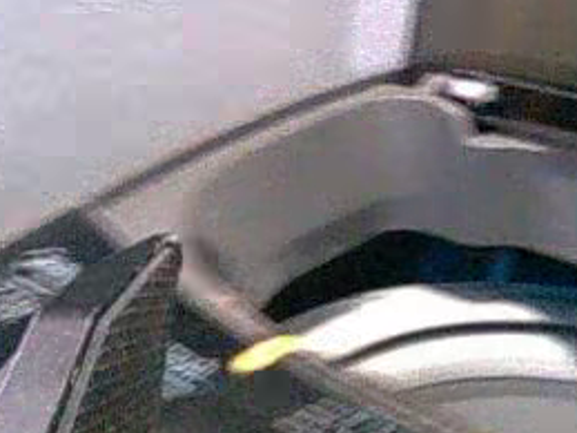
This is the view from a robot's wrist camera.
Between the spot at x=255, y=385 and the spot at x=542, y=219, the one lying at greater depth is the spot at x=542, y=219.
Between the spot at x=384, y=271 and the spot at x=257, y=5, the one lying at greater depth is the spot at x=257, y=5.
Between the spot at x=533, y=10 and the spot at x=152, y=186, the one lying at greater depth is the spot at x=533, y=10.
The spot at x=533, y=63 has a depth from the camera of 522 millimeters.
The spot at x=533, y=10 lies at a distance from the spot at x=152, y=186 of about 256 millimeters.
